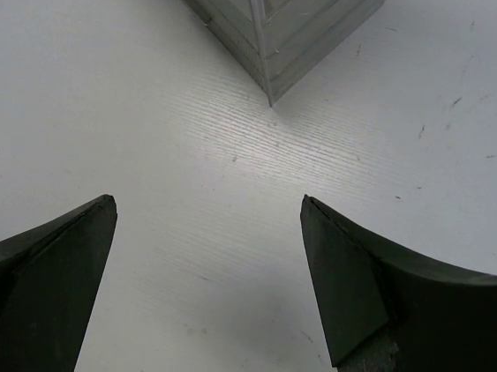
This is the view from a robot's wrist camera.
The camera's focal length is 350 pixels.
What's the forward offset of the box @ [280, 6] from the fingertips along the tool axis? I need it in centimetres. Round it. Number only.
12
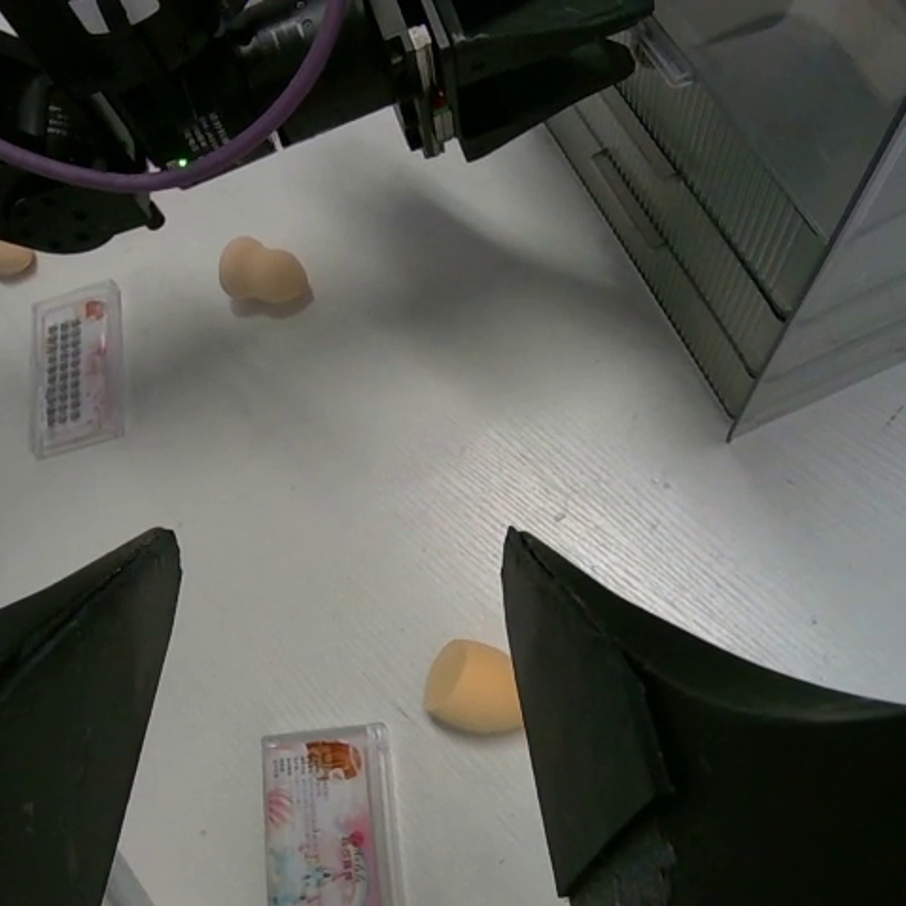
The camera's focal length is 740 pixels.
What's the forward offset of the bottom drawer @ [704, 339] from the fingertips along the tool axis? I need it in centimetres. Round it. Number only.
20
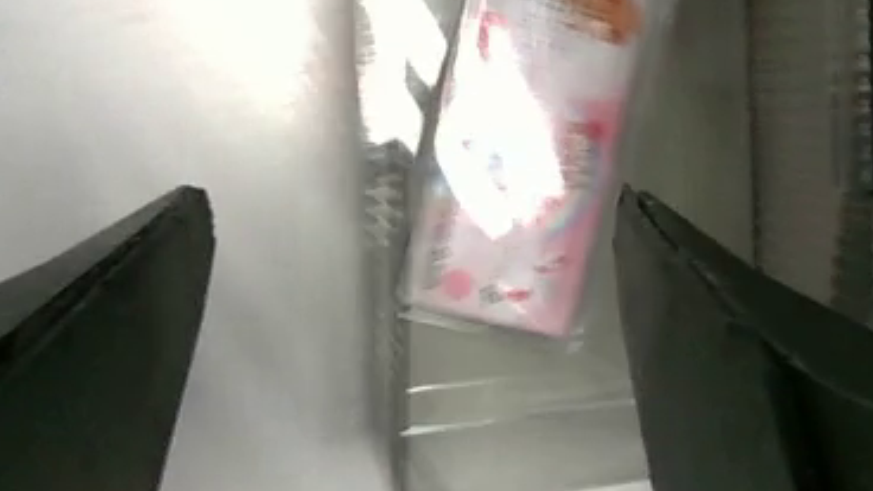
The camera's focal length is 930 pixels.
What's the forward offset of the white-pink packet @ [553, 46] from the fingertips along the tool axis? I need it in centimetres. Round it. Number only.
10
